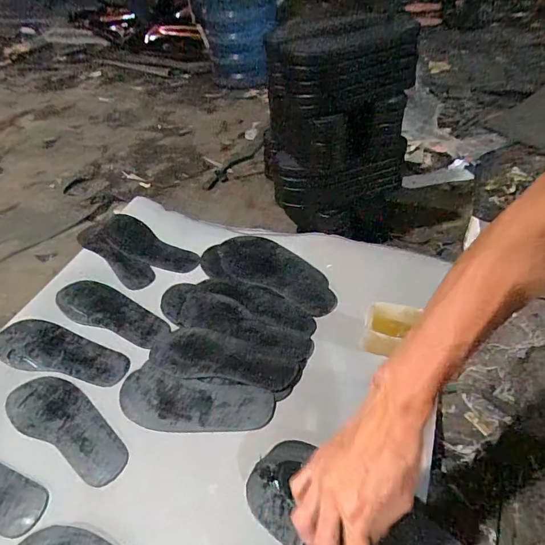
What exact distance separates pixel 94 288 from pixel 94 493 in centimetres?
36.9

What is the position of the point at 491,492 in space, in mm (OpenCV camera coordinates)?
(262, 263, 499)

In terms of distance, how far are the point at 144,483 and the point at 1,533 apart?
17.6cm

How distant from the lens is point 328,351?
26.15 inches

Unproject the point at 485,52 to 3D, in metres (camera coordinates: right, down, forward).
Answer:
(0.559, -0.577, 1.097)

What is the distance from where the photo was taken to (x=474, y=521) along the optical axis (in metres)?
0.471

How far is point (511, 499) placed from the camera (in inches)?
19.37

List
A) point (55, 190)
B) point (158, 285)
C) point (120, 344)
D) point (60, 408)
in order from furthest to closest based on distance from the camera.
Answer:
point (55, 190), point (158, 285), point (120, 344), point (60, 408)

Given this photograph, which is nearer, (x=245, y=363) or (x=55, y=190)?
(x=245, y=363)

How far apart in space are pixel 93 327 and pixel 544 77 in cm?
142.1

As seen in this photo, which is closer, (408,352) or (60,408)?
(408,352)

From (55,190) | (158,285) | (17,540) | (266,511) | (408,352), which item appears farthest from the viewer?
(55,190)

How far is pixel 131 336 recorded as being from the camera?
0.720m

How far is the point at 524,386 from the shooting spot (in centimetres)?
60.5

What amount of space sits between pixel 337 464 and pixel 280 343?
0.329 m

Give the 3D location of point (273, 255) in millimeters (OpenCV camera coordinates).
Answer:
(3, -33, 815)

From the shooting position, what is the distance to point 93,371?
668mm

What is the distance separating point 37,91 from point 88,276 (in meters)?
0.949

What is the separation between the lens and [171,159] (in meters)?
1.099

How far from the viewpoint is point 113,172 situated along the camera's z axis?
3.542 ft

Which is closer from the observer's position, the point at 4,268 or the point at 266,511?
the point at 266,511

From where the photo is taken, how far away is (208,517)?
0.493m

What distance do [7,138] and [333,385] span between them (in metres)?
1.140
